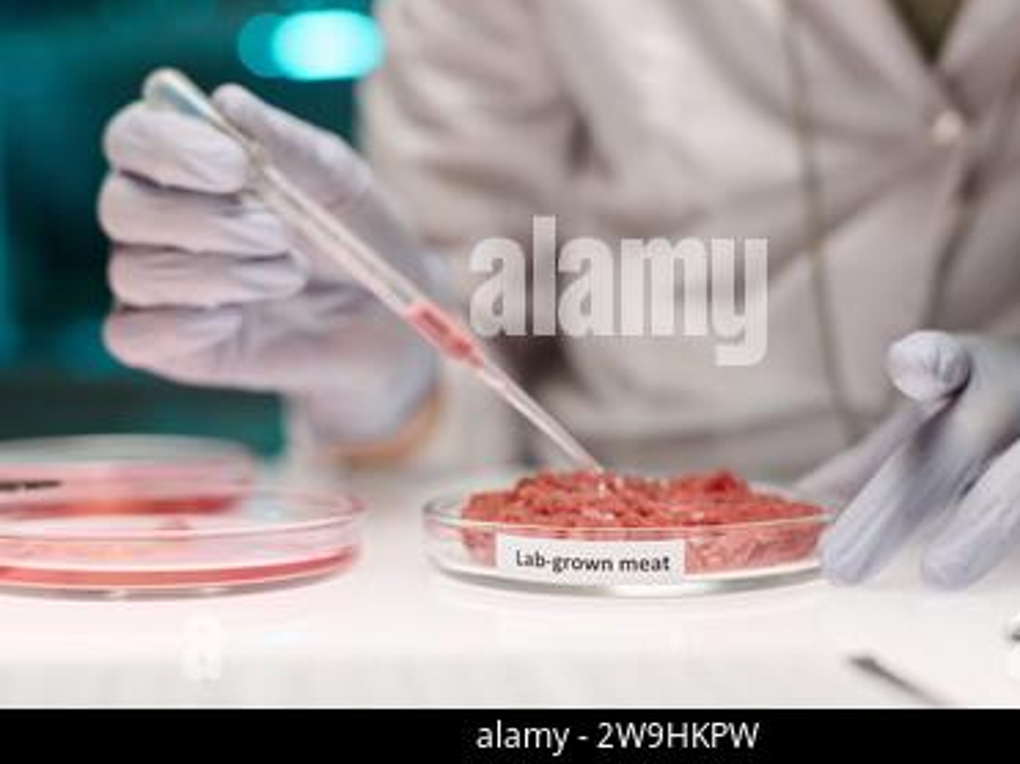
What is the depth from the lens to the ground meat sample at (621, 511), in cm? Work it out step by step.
Edges: (461, 518), (824, 525)
Physical span parallel to the image plane ≈ 8.1 cm
Span in the image = √((824 − 461)² + (525 − 518)²) = 363 px
Focal length ≈ 2930 px
Distance from the camera = focal length × physical span / span in the image = 2930 × 8.1 / 363 = 65.4 cm
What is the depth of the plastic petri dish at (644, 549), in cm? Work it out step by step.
Edges: (425, 536), (817, 562)
Physical span parallel to the image plane ≈ 8.6 cm
Span in the image = √((817 − 425)² + (562 − 536)²) = 393 px
Distance from the camera = focal length × physical span / span in the image = 2930 × 8.6 / 393 = 64.1 cm
